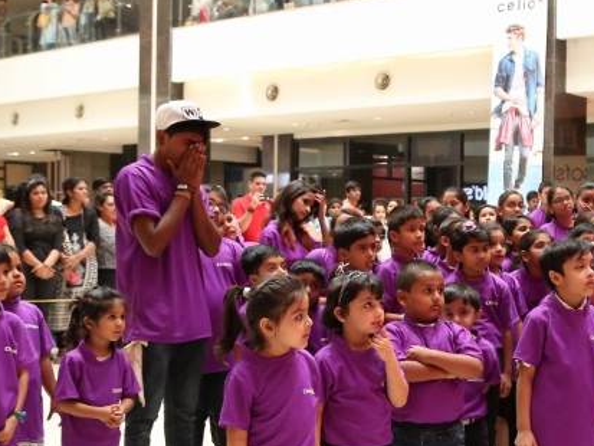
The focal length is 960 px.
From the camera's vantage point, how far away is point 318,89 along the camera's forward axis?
16654 mm

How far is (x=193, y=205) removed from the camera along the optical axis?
409 centimetres

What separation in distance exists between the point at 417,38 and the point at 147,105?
5.76 m

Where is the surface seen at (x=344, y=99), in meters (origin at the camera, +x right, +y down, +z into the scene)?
(0.82, -2.06, 16.33)

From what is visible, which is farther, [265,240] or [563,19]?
[563,19]

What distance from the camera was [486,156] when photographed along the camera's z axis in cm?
1734

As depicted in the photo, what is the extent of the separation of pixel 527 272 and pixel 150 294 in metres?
1.93

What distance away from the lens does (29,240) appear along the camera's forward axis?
8461mm

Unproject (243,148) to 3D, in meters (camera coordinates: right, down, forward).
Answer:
(-1.18, -1.71, 22.86)

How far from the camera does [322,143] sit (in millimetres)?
19775

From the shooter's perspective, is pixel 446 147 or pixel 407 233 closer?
pixel 407 233

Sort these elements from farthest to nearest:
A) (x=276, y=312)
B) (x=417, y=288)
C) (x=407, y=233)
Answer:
(x=407, y=233)
(x=417, y=288)
(x=276, y=312)

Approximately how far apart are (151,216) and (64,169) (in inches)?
895

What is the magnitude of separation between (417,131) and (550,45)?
5587 millimetres

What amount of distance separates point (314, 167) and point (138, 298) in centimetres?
1575

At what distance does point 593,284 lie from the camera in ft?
12.3

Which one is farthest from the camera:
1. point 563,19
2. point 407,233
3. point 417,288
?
point 563,19

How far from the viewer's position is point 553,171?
1276 cm

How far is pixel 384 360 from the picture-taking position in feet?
10.5

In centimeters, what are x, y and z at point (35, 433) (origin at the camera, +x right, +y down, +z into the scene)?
(-103, 85, 404)

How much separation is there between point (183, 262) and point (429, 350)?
125 cm

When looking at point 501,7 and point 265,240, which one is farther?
point 501,7

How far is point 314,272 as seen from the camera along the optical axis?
438 cm
